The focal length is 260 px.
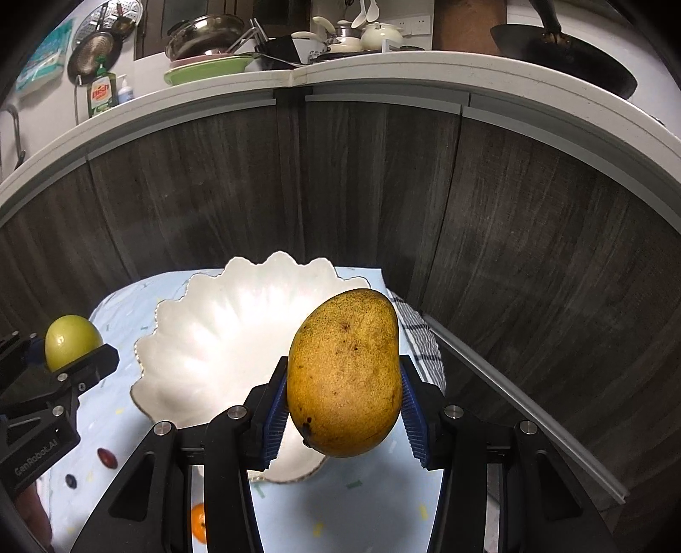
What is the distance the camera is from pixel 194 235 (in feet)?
1.600

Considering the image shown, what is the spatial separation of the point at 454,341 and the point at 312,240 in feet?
1.385

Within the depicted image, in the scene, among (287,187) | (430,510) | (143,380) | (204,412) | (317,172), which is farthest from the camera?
(287,187)

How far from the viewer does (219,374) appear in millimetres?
276

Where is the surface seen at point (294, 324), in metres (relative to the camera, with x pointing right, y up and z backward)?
(-0.064, -0.041, -0.334)

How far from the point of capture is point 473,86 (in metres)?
0.185

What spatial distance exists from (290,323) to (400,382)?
0.255 m

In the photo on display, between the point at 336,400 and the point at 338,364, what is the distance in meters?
0.013

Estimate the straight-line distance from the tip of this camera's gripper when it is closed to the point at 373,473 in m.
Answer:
0.156

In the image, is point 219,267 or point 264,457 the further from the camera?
point 219,267

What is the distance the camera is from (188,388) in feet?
0.822

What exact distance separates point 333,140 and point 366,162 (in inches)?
3.76

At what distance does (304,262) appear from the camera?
2.420ft

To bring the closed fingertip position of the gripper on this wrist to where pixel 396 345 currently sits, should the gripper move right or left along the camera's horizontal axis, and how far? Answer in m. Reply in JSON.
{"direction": "right", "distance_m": 0.021}

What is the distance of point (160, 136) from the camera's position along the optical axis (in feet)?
1.066

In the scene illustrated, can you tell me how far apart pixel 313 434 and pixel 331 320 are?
0.149 ft

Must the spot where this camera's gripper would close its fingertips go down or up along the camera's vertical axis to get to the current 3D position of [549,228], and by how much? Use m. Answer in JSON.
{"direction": "up", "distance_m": 0.103}

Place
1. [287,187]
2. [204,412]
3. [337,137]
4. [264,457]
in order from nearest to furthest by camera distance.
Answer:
[264,457], [204,412], [337,137], [287,187]

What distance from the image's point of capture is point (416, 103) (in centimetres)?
26.1

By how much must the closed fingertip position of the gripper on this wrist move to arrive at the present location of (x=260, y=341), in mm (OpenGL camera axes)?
(-108, -25, -186)

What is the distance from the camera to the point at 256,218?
56.7 cm

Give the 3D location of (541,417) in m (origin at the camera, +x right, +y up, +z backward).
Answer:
(0.297, -0.188, -0.280)

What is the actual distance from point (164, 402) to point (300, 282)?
22.7cm

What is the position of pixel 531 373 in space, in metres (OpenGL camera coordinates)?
(0.257, -0.111, -0.282)

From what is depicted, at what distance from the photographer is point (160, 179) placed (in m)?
0.374

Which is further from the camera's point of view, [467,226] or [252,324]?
[252,324]

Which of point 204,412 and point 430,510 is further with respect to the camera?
point 204,412
